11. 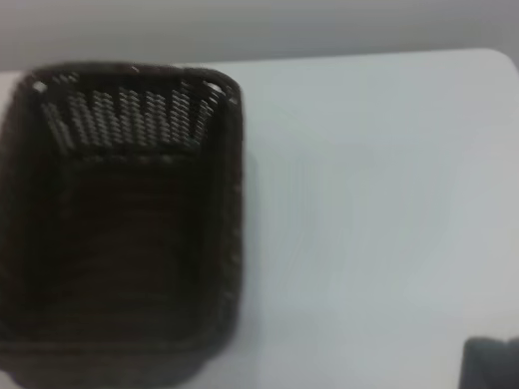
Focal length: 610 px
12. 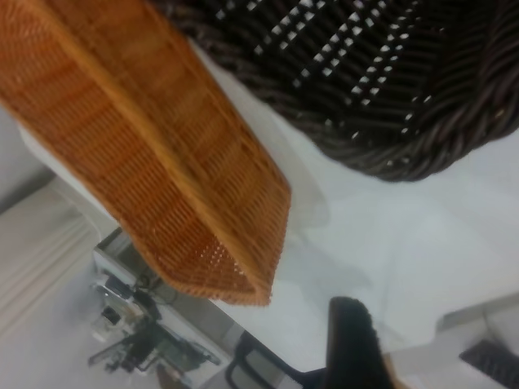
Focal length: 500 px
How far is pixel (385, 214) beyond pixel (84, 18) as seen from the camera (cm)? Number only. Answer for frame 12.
7.3
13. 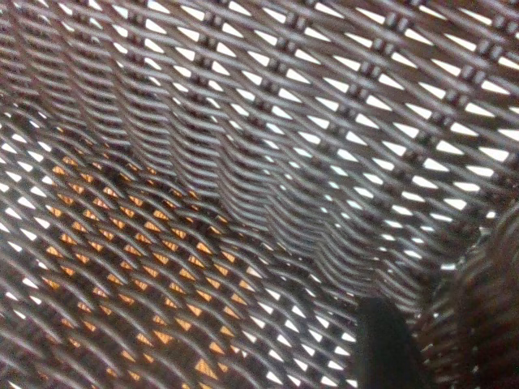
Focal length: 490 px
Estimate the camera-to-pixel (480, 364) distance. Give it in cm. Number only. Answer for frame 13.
11.9
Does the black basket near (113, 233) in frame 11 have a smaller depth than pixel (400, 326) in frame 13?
No
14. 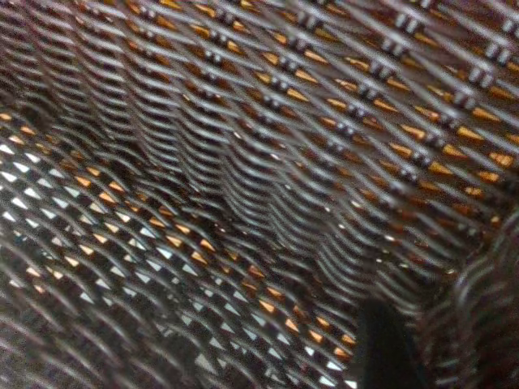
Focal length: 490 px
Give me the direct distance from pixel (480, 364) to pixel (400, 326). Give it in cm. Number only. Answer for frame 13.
2.9
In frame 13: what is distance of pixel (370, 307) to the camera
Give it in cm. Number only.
12.1
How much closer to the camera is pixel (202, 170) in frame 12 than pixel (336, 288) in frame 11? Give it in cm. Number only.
15.9
